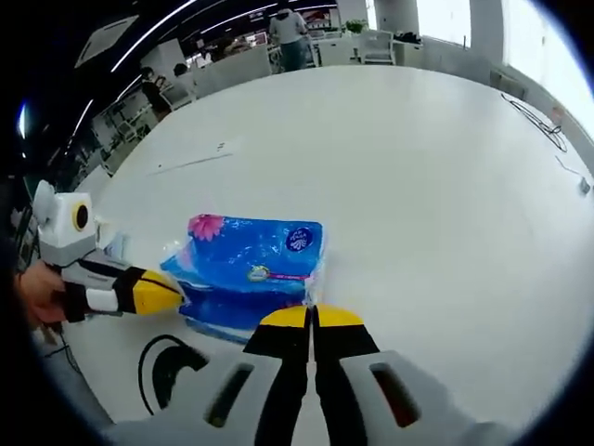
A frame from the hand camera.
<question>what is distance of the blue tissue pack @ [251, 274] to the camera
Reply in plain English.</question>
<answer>The blue tissue pack @ [251, 274] appears at a camera distance of 13.4 centimetres.</answer>
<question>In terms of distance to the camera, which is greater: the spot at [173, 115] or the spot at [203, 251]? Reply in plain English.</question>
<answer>Out of the spot at [173, 115] and the spot at [203, 251], the one further from the camera is the spot at [173, 115].</answer>
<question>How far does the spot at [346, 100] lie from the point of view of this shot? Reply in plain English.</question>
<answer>The camera's distance to the spot at [346, 100] comes out to 36.2 centimetres.</answer>
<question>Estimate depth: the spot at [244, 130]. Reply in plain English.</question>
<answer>The scene depth at the spot at [244, 130] is 35.7 centimetres.</answer>
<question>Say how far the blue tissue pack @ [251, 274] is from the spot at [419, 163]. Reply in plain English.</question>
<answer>The direct distance between the blue tissue pack @ [251, 274] and the spot at [419, 163] works out to 23.4 centimetres.</answer>
